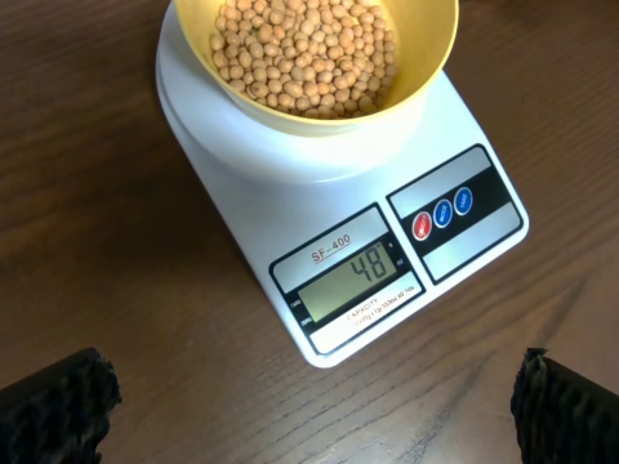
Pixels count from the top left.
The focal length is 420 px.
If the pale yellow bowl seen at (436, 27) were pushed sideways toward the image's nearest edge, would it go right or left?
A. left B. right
B
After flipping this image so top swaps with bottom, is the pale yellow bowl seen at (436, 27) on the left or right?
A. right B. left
A
